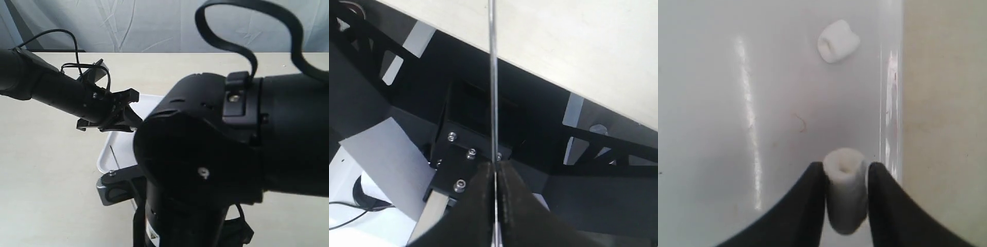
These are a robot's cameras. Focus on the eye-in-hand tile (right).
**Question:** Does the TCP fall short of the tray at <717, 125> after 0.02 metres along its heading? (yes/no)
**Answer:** Yes.

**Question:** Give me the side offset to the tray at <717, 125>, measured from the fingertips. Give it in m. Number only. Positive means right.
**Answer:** -0.071

